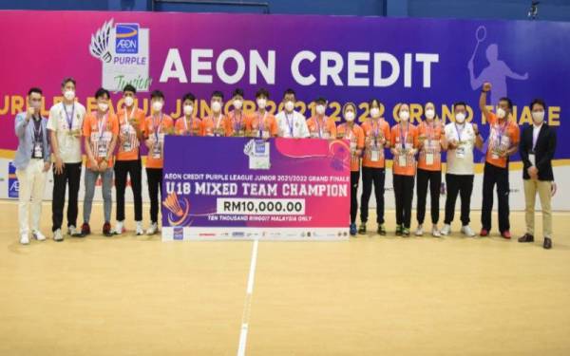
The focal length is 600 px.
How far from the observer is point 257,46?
32.9 feet

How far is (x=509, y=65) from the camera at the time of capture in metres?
10.1

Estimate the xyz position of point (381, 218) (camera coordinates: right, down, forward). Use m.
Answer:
(1.25, 0.53, 7.78)

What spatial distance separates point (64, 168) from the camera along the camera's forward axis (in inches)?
279

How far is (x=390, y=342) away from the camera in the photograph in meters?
3.70

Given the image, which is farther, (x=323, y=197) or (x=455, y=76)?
(x=455, y=76)

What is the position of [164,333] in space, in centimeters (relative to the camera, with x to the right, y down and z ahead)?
(-76, 98, 379)

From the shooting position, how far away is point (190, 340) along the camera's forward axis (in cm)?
367

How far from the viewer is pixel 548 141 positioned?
7.12 meters

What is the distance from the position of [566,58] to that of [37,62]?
8.92 metres

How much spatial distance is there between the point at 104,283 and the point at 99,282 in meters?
0.06

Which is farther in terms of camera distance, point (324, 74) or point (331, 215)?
point (324, 74)

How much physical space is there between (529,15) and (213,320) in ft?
34.3

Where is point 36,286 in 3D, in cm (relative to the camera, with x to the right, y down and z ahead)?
(-204, 89, 492)

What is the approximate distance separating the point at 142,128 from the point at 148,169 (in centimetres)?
54

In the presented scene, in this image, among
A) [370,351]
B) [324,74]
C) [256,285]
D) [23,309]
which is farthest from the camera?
[324,74]

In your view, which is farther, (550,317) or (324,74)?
(324,74)

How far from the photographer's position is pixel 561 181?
33.6 feet

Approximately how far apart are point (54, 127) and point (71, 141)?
249 millimetres

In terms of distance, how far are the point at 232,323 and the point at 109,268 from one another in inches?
81.1

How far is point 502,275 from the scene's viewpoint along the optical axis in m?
5.55

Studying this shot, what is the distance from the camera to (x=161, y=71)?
9.98 metres

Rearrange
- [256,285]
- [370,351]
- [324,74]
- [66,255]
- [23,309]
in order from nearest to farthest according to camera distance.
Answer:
[370,351], [23,309], [256,285], [66,255], [324,74]
